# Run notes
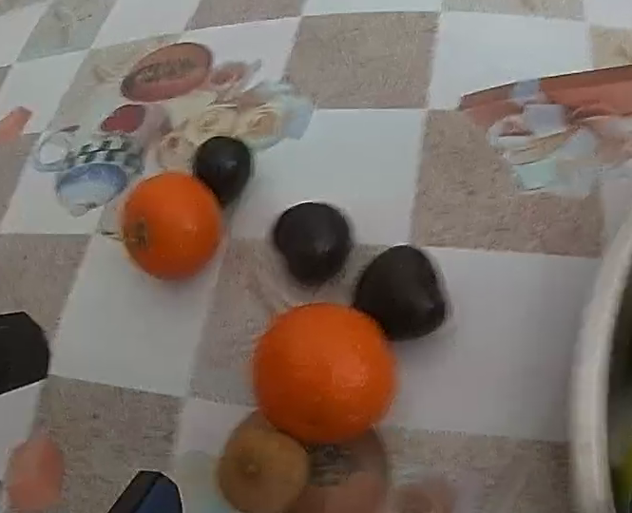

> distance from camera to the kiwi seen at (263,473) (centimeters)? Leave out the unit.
15
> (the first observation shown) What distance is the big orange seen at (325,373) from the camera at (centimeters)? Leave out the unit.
15
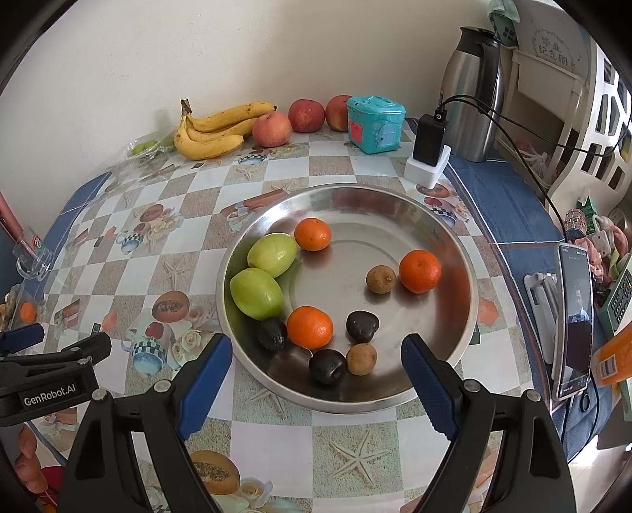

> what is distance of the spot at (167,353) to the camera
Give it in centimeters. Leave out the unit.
20
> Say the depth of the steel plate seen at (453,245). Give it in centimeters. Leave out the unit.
21
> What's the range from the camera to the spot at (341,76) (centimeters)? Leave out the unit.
39
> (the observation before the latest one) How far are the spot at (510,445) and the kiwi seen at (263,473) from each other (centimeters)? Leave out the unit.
7
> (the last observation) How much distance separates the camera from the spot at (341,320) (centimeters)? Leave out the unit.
21
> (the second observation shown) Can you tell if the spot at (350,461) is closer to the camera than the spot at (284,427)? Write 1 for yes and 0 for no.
1
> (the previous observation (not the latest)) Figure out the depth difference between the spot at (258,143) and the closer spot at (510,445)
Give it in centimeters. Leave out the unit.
8
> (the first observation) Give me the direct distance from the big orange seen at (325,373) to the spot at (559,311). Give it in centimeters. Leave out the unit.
8
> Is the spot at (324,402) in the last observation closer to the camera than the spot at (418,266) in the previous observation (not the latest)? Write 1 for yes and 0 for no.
1
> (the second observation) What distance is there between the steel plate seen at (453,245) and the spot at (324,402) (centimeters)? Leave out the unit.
18
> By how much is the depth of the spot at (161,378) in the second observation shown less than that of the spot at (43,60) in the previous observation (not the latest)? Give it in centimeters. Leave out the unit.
14
